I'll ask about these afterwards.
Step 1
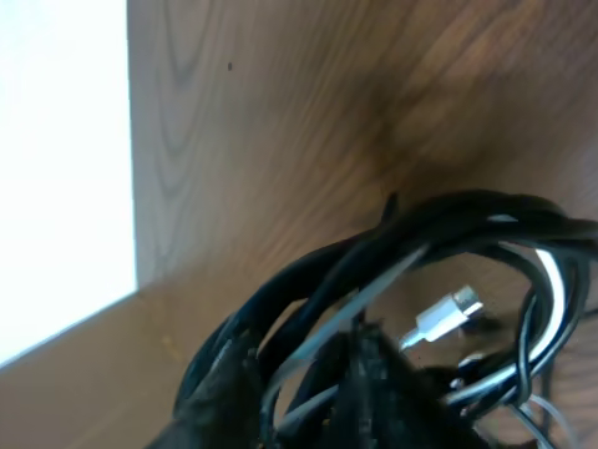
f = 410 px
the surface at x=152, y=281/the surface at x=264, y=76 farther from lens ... The surface at x=152, y=281.
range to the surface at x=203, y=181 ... 46 cm.
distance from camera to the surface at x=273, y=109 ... 32 cm.
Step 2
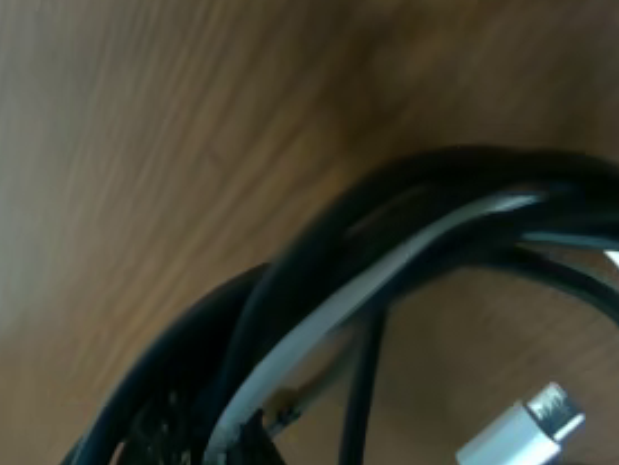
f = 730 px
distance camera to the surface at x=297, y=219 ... 29 cm.
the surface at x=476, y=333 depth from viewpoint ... 27 cm.
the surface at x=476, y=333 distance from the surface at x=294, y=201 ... 8 cm.
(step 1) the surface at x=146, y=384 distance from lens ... 88 cm.
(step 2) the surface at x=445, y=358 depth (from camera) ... 28 cm.
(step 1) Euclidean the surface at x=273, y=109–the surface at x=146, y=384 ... 78 cm.
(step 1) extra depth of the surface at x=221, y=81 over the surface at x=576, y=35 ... 19 cm.
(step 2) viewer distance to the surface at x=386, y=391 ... 31 cm.
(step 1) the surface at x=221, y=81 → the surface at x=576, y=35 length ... 27 cm.
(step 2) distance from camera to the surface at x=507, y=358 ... 26 cm.
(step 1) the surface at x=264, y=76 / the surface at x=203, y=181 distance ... 18 cm.
